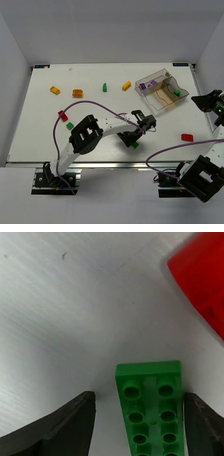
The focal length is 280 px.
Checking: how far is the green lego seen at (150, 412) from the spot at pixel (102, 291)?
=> 65 mm
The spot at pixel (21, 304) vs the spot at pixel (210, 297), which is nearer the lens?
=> the spot at pixel (210, 297)
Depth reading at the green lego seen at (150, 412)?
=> 143 mm
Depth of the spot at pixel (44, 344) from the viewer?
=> 142 mm
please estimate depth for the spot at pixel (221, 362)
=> 131 mm
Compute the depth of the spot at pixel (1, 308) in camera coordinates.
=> 136 mm
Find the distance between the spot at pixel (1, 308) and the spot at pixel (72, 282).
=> 37 mm
